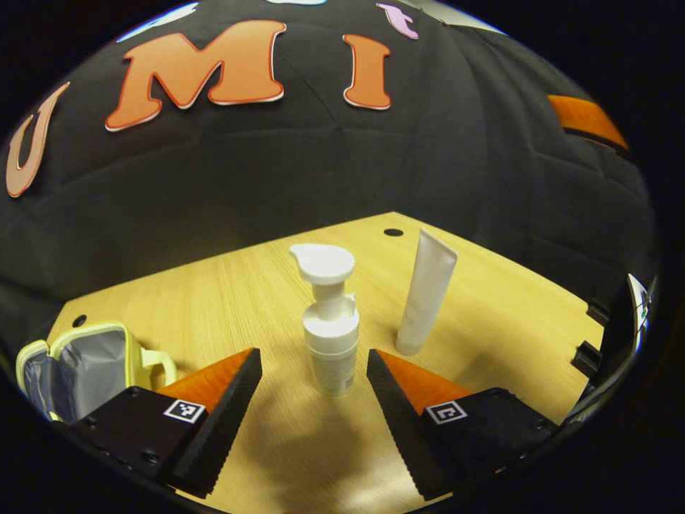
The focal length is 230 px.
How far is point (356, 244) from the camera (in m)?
0.554
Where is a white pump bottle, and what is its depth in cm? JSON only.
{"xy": [324, 259], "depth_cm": 14.4}
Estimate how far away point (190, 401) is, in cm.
7.4
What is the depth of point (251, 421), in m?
0.188
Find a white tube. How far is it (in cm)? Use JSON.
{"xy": [434, 261], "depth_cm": 19.2}
